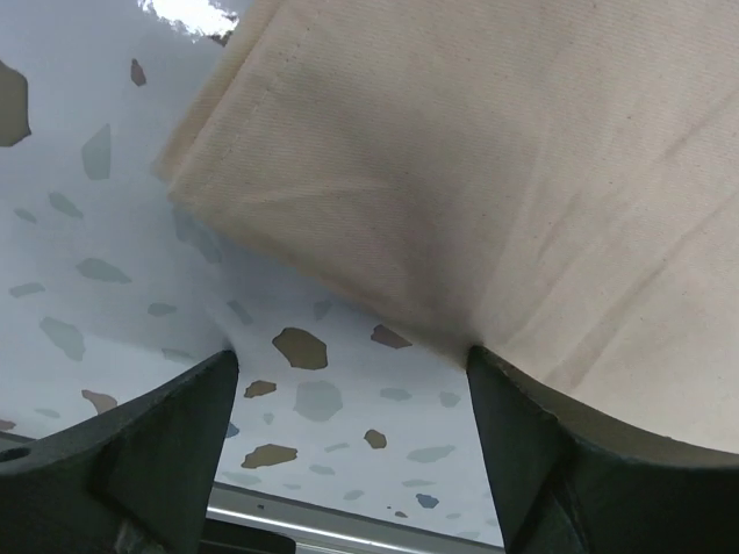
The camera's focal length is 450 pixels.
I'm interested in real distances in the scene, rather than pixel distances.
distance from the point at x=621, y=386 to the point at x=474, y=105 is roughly 120 mm
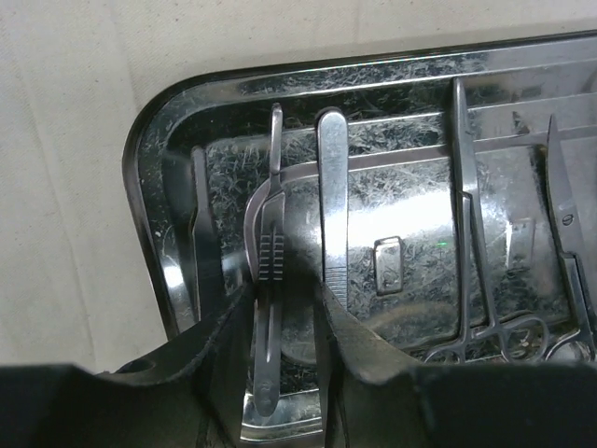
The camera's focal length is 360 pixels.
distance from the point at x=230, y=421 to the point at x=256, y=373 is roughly 65 mm
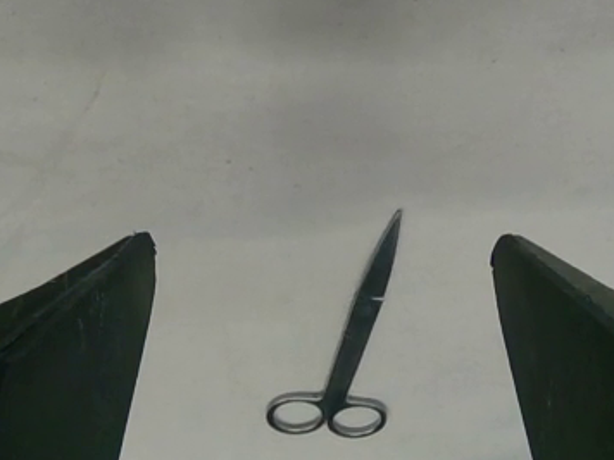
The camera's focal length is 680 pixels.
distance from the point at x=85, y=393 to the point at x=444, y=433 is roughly 240 mm
